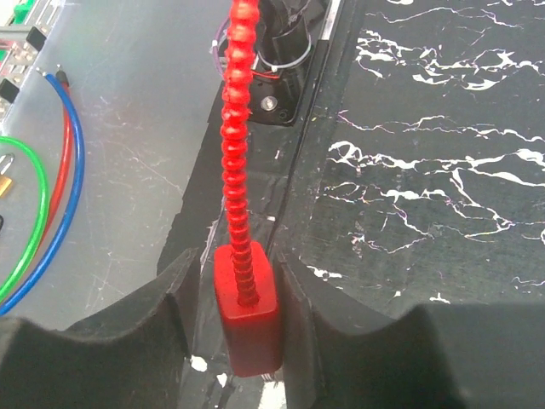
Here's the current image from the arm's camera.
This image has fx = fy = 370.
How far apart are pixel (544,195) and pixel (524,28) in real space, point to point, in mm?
188 millimeters

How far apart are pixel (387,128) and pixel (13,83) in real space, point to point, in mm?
608 millimeters

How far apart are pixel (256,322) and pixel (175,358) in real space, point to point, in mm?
28 millimeters

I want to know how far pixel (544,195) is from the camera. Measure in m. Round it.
0.35 meters

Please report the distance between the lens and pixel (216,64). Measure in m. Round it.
0.50 meters

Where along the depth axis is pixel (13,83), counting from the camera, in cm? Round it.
59 centimeters

